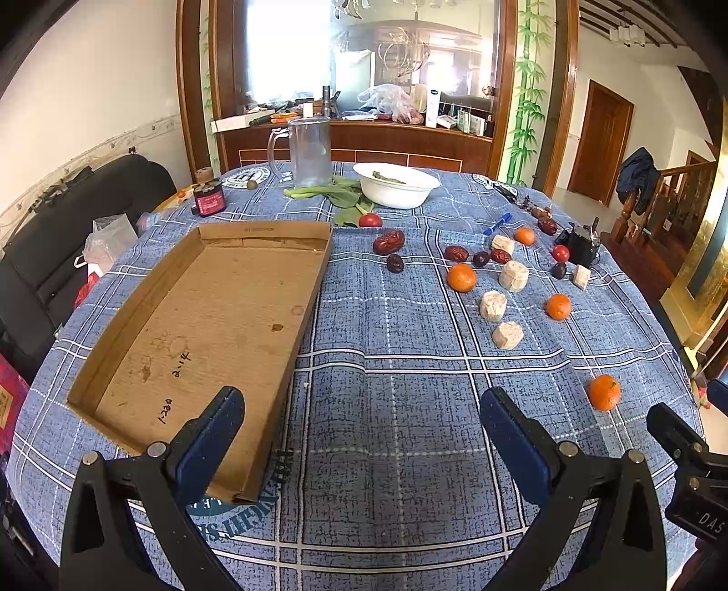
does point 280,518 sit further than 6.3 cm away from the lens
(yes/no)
Yes.

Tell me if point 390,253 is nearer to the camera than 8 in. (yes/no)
No.

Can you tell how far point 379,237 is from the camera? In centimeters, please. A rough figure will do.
The depth is 35 cm.

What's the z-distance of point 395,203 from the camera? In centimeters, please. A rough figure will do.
Roughly 44 cm from the viewpoint.

